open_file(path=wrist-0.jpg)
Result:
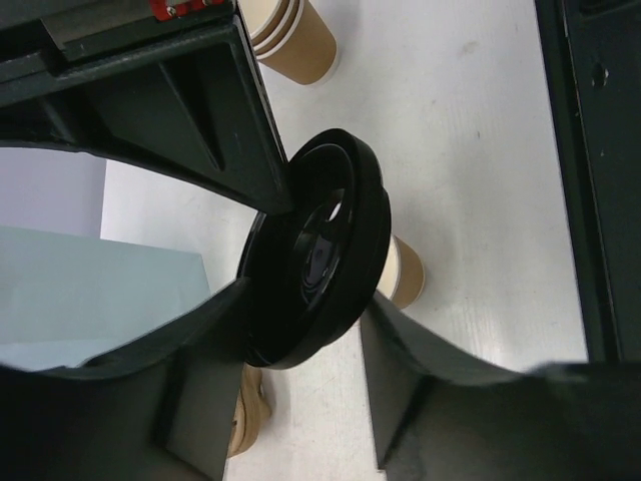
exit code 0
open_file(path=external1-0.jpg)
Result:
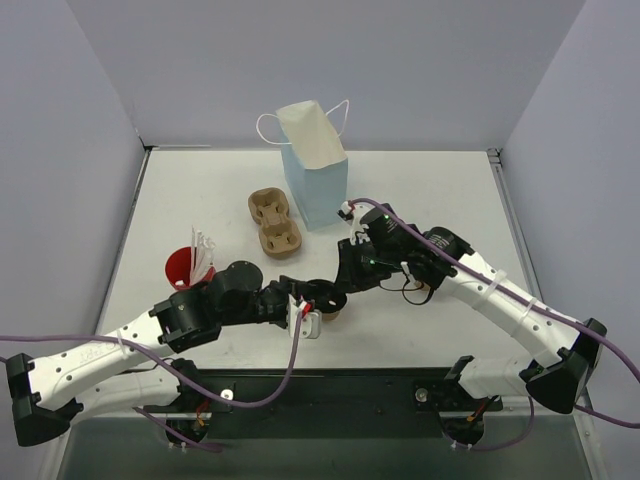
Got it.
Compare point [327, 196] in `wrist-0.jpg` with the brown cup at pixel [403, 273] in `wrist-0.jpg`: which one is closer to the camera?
point [327, 196] in `wrist-0.jpg`
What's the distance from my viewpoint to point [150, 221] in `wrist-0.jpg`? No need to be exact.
It's roughly 613 mm from the lens.
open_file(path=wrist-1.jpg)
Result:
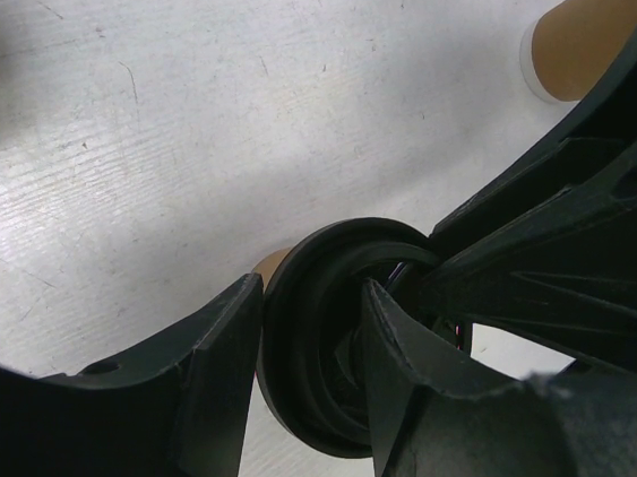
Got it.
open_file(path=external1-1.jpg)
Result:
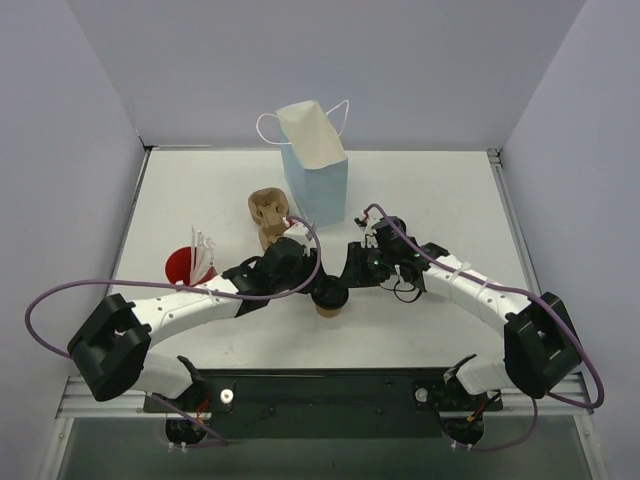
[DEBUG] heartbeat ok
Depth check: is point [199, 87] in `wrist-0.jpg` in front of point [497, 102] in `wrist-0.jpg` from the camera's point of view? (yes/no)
yes
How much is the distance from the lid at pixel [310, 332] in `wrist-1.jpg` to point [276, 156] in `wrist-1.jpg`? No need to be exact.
approx 129 mm
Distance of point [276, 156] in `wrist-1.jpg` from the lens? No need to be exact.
244 mm, roughly.
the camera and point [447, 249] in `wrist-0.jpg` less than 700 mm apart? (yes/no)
yes
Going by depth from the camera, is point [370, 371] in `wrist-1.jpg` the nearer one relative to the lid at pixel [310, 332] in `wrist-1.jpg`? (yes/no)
yes
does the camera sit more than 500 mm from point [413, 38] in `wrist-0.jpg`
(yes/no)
no
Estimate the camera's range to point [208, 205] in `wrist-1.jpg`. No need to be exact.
230 mm from the camera.
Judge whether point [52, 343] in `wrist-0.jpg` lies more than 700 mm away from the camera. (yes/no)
no
